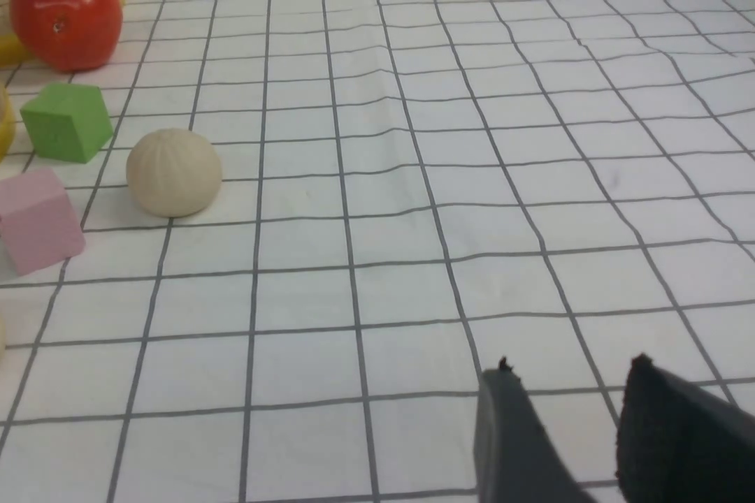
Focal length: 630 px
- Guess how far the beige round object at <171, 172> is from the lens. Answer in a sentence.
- From the viewpoint of this photo, the beige round object at <171, 172> is 32.8 cm away.
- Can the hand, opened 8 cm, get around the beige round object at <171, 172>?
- yes
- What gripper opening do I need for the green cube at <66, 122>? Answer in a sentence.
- The real width of the green cube at <66, 122> is roughly 4.8 cm.
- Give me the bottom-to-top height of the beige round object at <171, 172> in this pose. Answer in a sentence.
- As it sits, the beige round object at <171, 172> is 4.0 cm tall.
